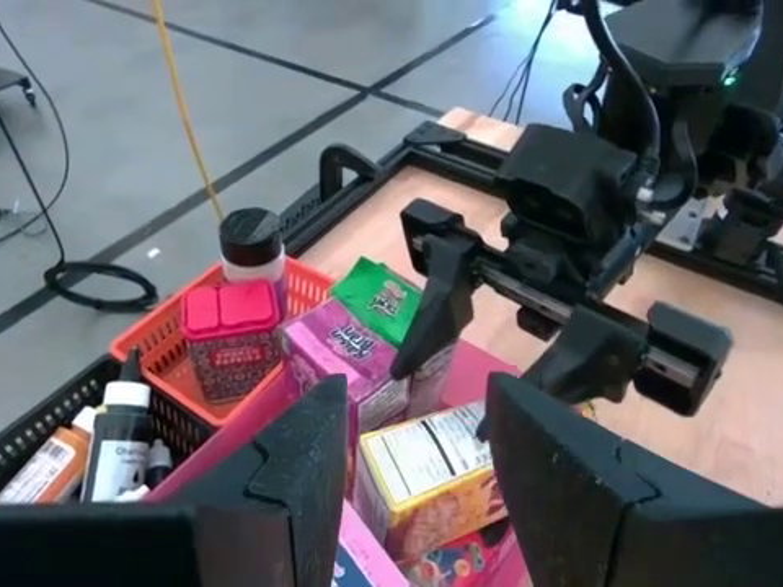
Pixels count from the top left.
<question>Toward the pink carton at [333, 348] in the image: is the yellow carton at [428, 499] moved up or down?</question>
<answer>up</answer>
<question>In this wrist camera shot, should the pink carton at [333, 348] be moved to the right or to the left to line up with the gripper?</question>
<answer>right</answer>
<question>On which side of the yellow carton at [428, 499] do the gripper's jaws appear in the photo, left or right?</question>
<answer>left</answer>
<question>gripper goes 16 in forward, fingertips past the pink carton at [333, 348]?</question>
<answer>yes</answer>
